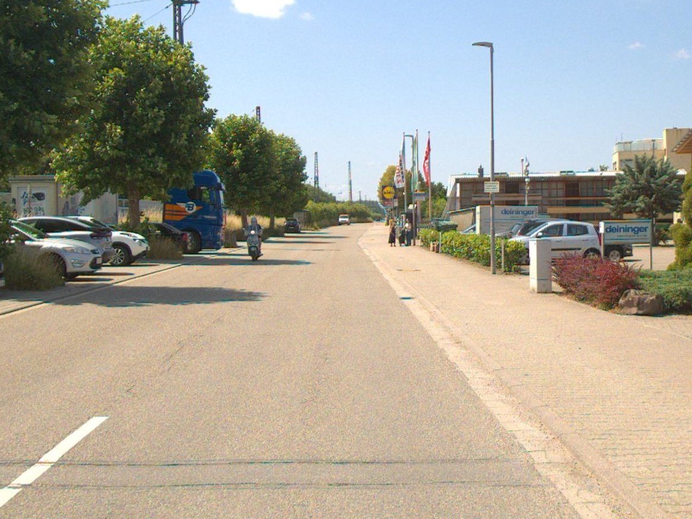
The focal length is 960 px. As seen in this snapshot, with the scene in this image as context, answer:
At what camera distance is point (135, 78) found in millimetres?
35944

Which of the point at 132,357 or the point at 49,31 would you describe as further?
the point at 49,31

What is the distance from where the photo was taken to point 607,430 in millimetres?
6805

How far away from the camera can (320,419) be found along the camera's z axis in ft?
24.5

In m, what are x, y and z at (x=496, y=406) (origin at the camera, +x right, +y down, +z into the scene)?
(1.25, 1.16, 7.94)

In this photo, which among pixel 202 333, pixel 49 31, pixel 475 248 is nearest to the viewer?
pixel 202 333

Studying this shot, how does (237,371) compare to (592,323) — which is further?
(592,323)

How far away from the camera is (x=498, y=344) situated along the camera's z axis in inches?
458

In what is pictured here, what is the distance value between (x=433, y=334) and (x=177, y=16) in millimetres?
45964

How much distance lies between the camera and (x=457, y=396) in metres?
8.40

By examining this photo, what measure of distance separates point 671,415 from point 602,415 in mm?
560

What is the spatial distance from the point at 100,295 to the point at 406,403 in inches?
523

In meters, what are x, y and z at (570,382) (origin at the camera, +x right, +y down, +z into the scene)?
(2.07, 1.08, 8.72)

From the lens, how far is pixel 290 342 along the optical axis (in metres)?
12.2

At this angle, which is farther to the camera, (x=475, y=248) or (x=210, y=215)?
(x=210, y=215)

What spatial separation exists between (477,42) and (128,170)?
47.7ft

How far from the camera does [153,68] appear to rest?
117 feet

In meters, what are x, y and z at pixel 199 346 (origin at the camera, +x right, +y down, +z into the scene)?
(-1.79, 1.01, 11.90)

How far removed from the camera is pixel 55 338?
12762mm

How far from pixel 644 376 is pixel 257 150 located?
2474 inches

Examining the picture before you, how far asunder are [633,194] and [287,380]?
4193 cm

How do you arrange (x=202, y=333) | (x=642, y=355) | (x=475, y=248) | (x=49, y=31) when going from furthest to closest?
(x=475, y=248), (x=49, y=31), (x=202, y=333), (x=642, y=355)

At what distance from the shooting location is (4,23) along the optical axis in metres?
19.8
